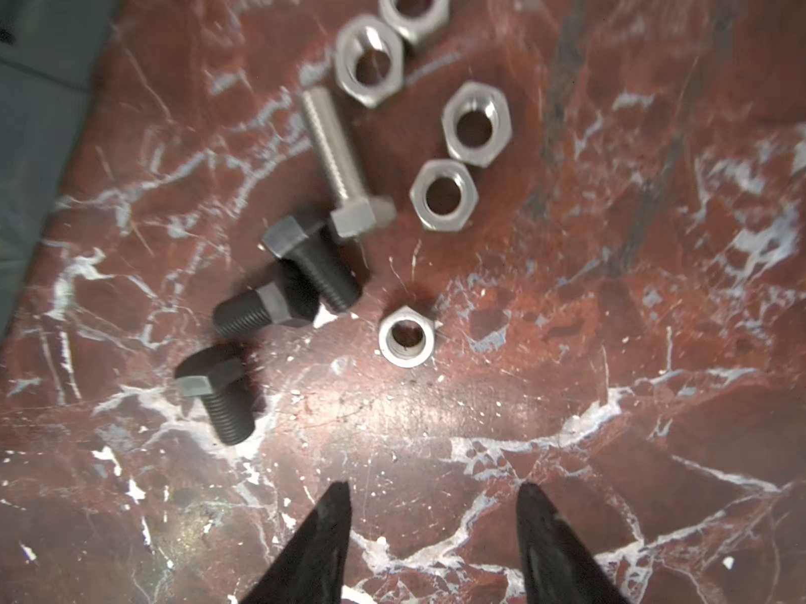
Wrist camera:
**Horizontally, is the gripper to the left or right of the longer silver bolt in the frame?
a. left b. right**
b

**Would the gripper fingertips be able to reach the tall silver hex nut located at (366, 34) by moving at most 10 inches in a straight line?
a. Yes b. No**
a

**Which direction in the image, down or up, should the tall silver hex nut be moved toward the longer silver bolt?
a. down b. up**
a

